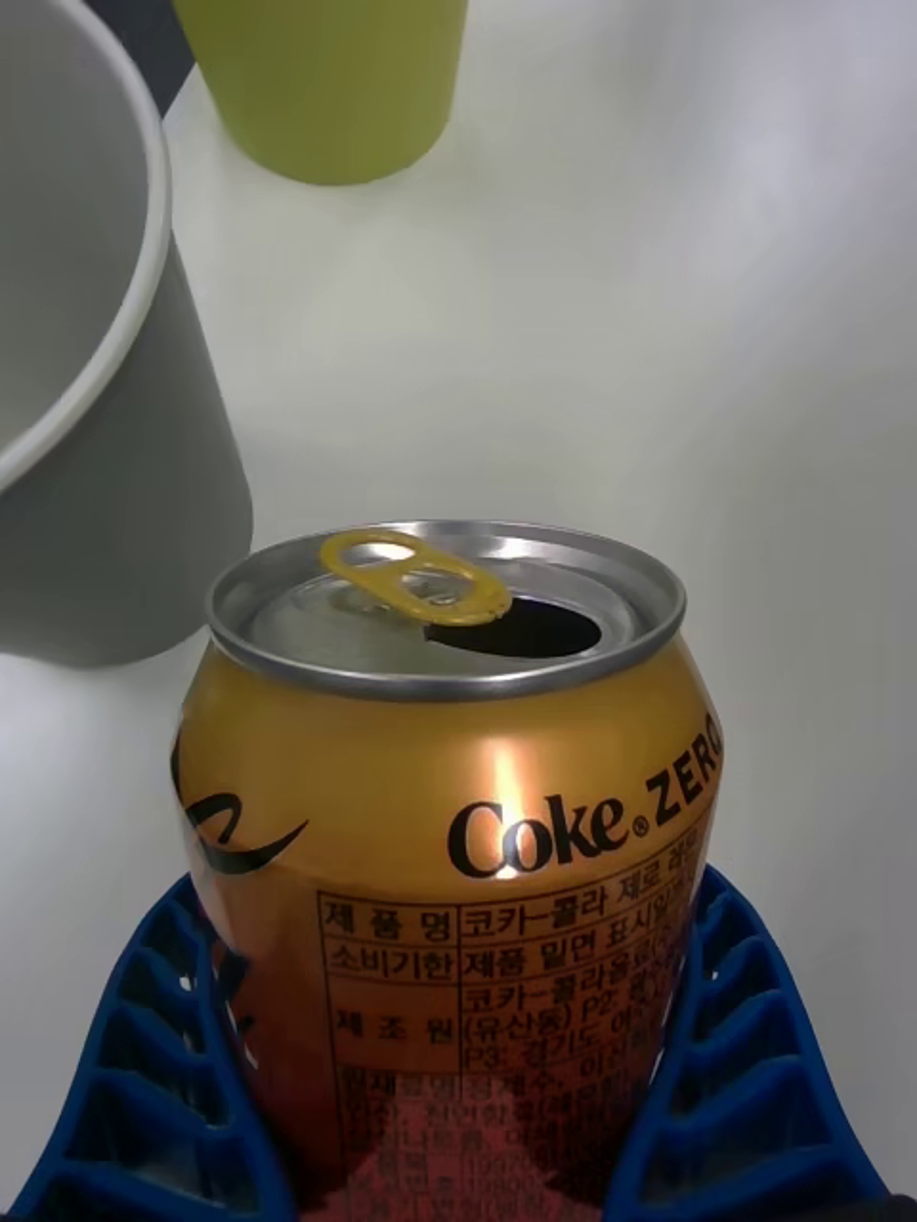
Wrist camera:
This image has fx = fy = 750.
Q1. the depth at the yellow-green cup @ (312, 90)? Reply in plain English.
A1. From the viewpoint of this photo, the yellow-green cup @ (312, 90) is 410mm away.

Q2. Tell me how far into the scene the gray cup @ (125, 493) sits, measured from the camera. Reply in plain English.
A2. The gray cup @ (125, 493) is at a depth of 235mm.

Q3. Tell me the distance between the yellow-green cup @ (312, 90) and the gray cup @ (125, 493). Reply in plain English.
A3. Between the yellow-green cup @ (312, 90) and the gray cup @ (125, 493), the distance is 307mm.

